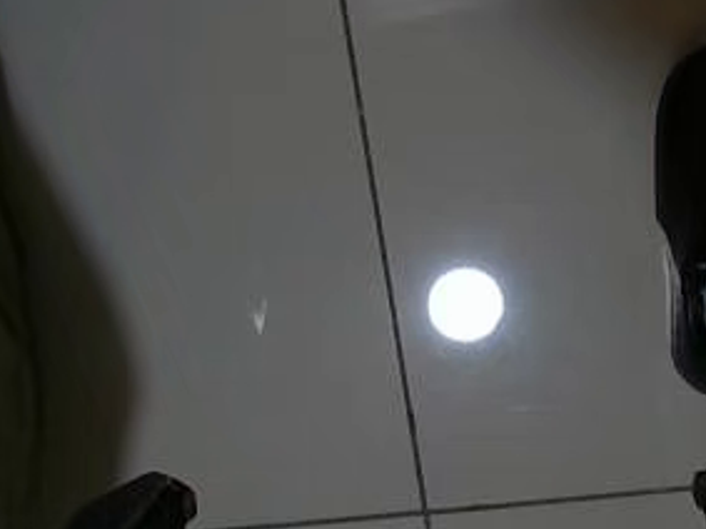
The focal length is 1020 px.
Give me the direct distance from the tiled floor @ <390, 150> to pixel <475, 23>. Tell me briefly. Close to 8.8 centimeters.
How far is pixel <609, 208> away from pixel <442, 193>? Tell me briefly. Around 10.1 centimeters.
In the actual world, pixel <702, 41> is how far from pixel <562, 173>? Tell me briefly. Estimated: 10.5 centimeters.
